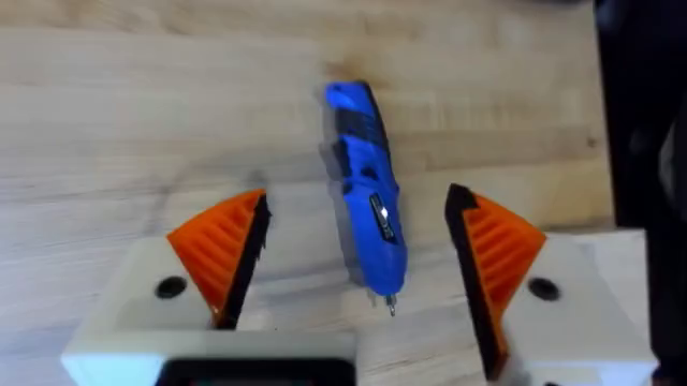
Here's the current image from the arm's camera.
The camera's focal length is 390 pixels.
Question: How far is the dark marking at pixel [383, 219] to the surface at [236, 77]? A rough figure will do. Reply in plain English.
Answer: Straight line: 18cm.

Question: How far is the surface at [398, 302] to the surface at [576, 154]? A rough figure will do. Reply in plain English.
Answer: Straight line: 30cm.

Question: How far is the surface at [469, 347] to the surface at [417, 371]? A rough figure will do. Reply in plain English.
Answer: Straight line: 7cm.

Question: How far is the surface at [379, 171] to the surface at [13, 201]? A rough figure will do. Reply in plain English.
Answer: Straight line: 28cm.

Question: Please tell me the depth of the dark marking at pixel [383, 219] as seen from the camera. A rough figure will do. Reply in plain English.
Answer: Approximately 35cm.

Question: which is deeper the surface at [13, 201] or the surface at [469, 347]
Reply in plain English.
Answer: The surface at [469, 347], it's more distant.

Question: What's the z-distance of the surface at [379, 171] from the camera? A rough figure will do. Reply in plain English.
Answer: Maybe 35cm.

